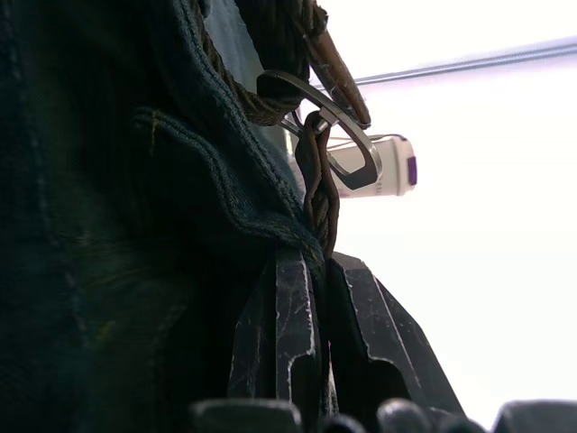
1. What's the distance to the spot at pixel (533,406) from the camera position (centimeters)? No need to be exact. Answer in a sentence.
From where the picture was taken, the spot at pixel (533,406) is about 5 centimeters away.
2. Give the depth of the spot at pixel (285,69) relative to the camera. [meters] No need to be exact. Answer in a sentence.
The spot at pixel (285,69) lies at roughly 0.11 meters from the camera.
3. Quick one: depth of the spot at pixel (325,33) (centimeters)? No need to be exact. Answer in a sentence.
The spot at pixel (325,33) lies at roughly 10 centimeters from the camera.
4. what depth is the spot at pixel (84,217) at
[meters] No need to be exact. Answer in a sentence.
The z-distance from the camera to the spot at pixel (84,217) is 0.08 meters.
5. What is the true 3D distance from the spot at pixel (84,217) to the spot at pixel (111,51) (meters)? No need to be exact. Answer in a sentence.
The real-world distance between the spot at pixel (84,217) and the spot at pixel (111,51) is approximately 0.04 meters.
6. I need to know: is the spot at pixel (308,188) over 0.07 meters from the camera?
yes
